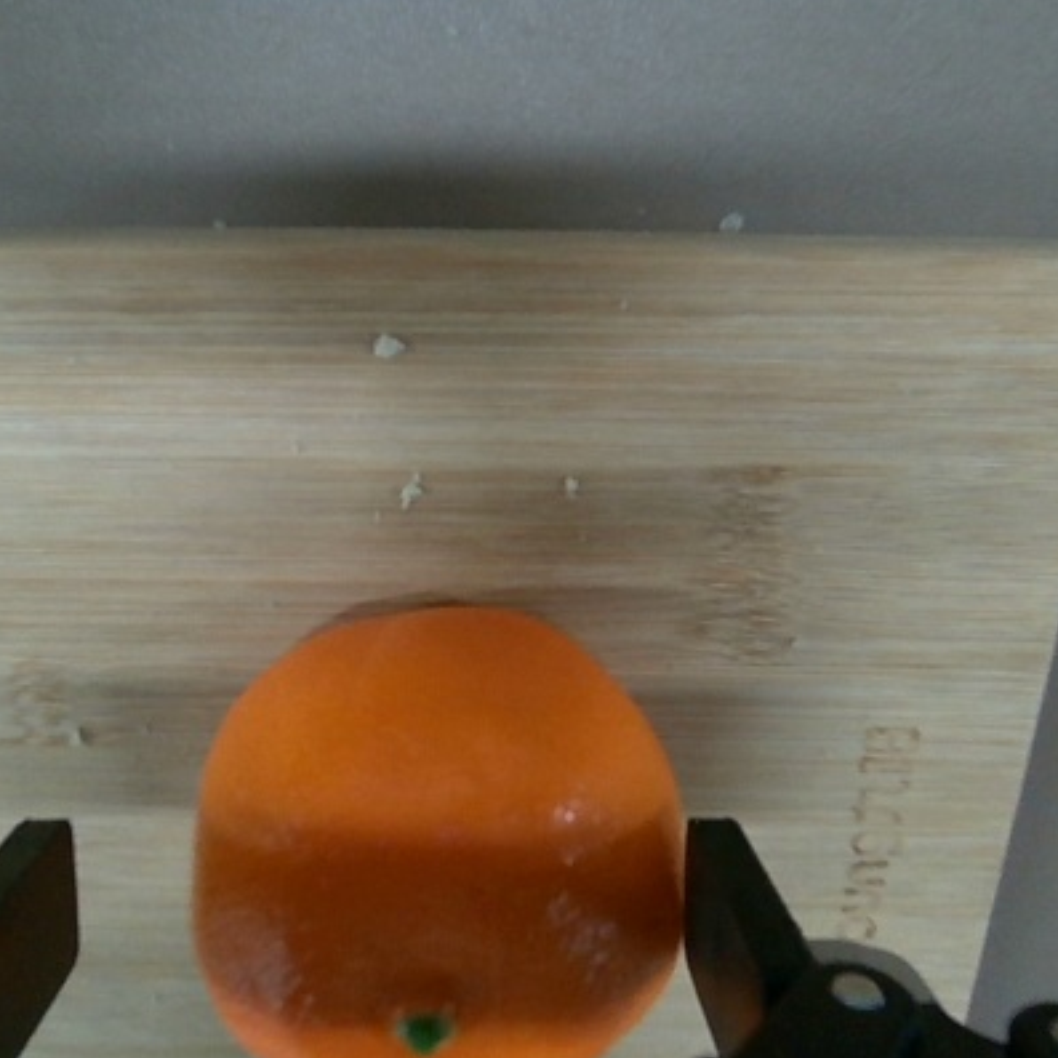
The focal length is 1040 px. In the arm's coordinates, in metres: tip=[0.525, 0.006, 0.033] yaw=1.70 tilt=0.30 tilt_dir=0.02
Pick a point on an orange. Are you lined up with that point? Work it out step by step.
Orange: at (441, 827)
Spot straight below the gripper: (383, 841)
Gap right in the picture ~ 0.010 m
Gap up in the picture ~ 0.025 m
Picture right, in the arm's axes = (cos(yaw), sin(yaw)) = (cos(1.70), sin(1.70)) = (-0.129, 0.992)
Picture up, in the arm's axes = (-sin(yaw), cos(yaw)) = (-0.992, -0.129)
Move = gap right * picture right + gap up * picture up = 0.010 * (-0.129, 0.992) + 0.025 * (-0.992, -0.129) = (-0.026, 0.007) m
New position = tip + move = (0.525, 0.006) + (-0.026, 0.007) = (0.499, 0.013) m
Length of the move = sqrt((-0.026)**2 + 0.007**2) = 0.027 m
Lined up (within 0.02 m)? 0.027 >= 0.02, so no
